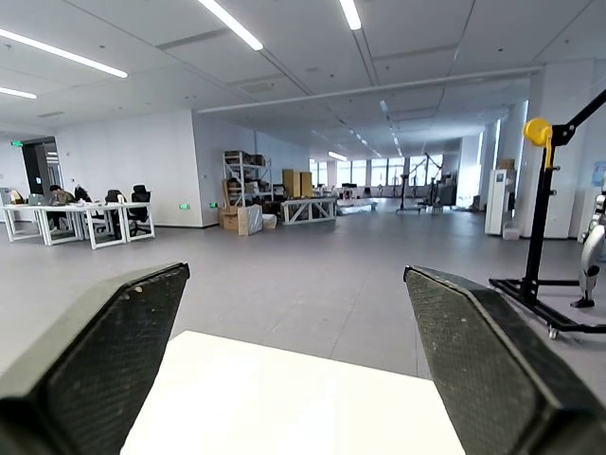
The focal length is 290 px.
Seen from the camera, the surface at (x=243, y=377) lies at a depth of 0.437 meters.
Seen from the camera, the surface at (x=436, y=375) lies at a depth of 0.083 meters.
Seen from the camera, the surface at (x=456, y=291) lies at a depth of 0.073 meters.
